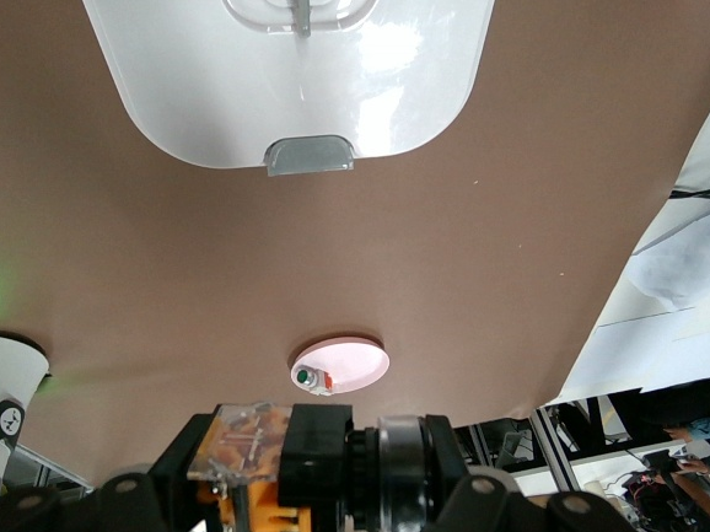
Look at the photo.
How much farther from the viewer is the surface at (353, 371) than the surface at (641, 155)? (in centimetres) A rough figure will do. 29 cm.
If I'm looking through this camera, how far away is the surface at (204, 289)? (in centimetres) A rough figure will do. 68 cm.
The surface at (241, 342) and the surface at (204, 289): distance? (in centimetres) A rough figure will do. 15 cm.
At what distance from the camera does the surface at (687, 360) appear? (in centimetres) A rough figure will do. 119 cm.
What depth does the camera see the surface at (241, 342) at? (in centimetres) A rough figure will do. 79 cm.
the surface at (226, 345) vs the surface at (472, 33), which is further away The surface at (226, 345).
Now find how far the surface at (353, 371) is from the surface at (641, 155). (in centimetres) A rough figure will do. 58 cm.
